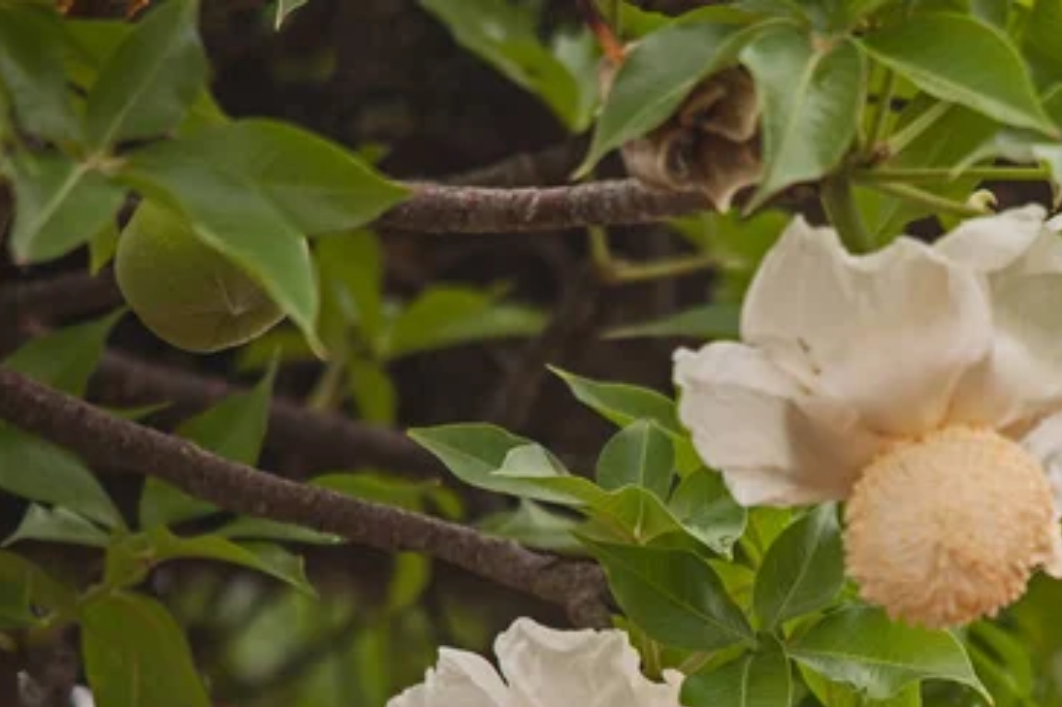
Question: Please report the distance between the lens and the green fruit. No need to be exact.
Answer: 1.10 metres

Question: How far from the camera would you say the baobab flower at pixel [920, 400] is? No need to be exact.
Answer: 0.98 metres

